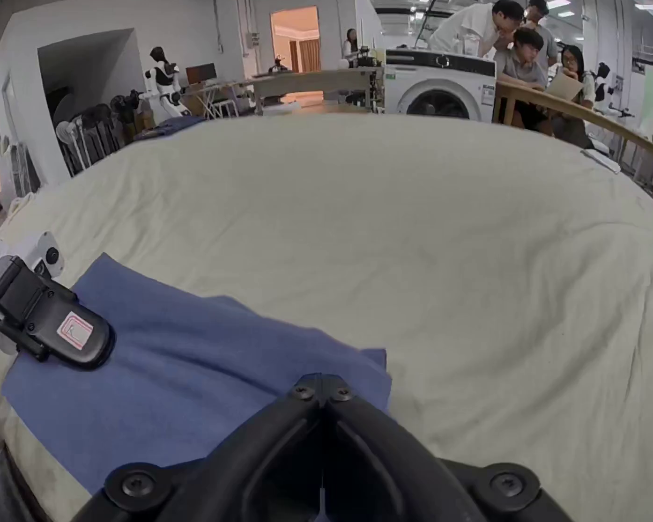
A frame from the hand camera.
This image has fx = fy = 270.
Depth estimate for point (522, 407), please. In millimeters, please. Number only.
113

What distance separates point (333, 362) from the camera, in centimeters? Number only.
16.8

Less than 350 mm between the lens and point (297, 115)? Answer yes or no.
No

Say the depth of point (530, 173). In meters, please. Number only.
0.371

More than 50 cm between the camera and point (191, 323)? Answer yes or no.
No

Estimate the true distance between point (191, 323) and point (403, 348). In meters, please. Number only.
0.163

